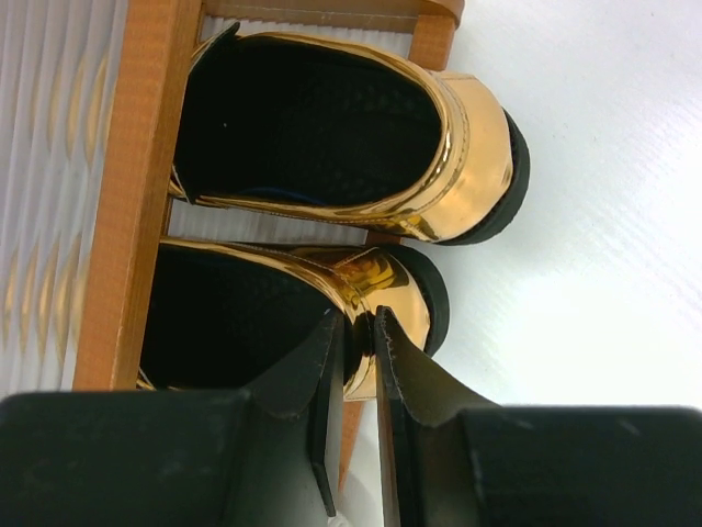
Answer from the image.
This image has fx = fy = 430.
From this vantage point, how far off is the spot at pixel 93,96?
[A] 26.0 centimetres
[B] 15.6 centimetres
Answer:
A
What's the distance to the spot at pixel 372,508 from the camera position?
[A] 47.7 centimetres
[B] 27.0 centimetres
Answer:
B
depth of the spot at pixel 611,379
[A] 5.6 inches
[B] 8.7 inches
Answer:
B
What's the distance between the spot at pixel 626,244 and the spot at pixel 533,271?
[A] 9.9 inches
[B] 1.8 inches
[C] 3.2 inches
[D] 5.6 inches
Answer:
B
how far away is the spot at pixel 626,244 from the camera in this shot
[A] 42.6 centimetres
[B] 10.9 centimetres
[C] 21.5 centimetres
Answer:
C
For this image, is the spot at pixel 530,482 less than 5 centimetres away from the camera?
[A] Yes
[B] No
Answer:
A
